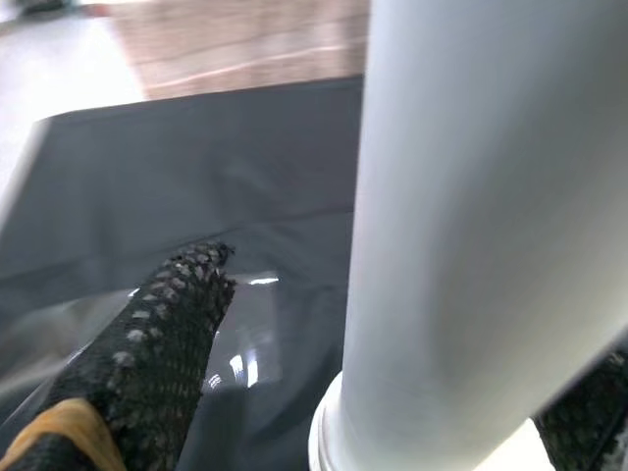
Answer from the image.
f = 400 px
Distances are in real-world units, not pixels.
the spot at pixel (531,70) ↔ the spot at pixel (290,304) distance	0.173 m
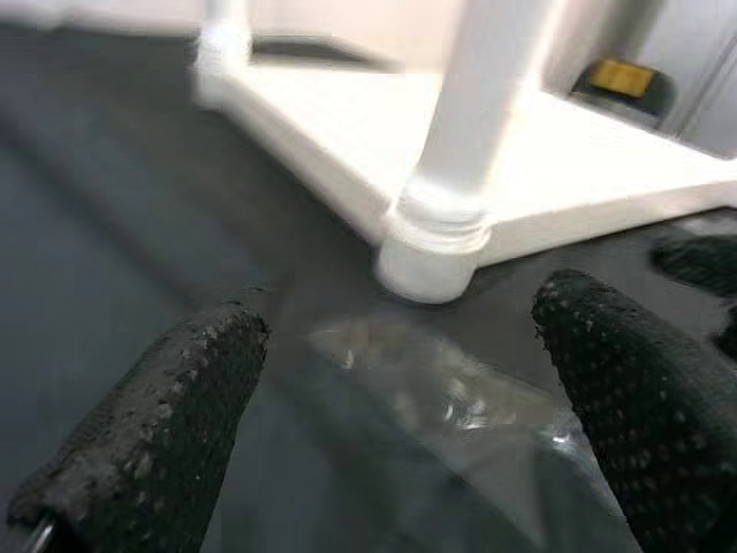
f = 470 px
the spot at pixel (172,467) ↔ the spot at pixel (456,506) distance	0.132 m
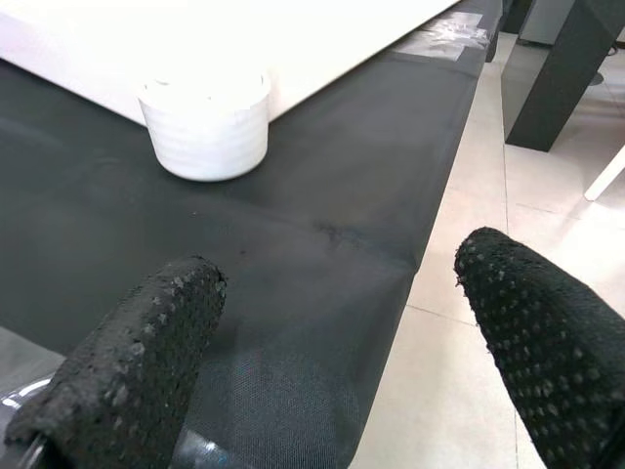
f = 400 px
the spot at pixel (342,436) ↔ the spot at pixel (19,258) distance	0.149 m
